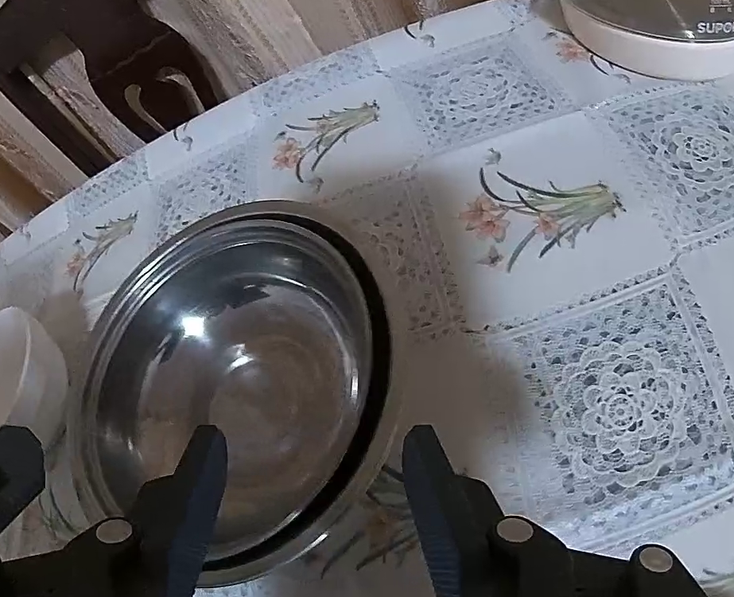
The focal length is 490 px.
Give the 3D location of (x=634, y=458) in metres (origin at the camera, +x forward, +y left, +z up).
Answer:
(0.157, -0.101, -0.058)

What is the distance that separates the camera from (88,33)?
19.65 inches

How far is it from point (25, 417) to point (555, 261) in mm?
288

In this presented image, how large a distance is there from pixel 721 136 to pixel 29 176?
894mm

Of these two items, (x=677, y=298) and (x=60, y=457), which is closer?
(x=677, y=298)

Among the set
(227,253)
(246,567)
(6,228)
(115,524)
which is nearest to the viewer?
(115,524)

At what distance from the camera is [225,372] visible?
0.231m

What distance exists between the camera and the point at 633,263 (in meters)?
0.194

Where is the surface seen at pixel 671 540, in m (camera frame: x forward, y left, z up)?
(0.136, -0.112, -0.084)

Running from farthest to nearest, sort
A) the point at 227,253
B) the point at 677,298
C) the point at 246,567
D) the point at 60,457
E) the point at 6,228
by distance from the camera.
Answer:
1. the point at 6,228
2. the point at 60,457
3. the point at 227,253
4. the point at 677,298
5. the point at 246,567

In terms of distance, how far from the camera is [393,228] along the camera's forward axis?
0.822ft

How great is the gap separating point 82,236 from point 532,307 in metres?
0.361

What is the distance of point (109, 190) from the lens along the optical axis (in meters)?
0.374

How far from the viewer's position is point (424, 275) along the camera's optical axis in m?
0.230

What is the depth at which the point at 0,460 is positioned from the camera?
0.104m

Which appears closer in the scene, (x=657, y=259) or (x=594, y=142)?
(x=657, y=259)

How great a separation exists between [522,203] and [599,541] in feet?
0.515

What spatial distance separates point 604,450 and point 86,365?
0.232 m

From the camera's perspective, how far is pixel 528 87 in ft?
0.882

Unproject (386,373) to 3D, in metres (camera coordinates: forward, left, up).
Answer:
(0.158, -0.006, -0.024)

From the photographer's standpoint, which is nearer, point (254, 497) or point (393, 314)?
point (393, 314)

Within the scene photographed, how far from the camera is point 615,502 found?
0.151 metres

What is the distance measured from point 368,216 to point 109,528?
0.212m
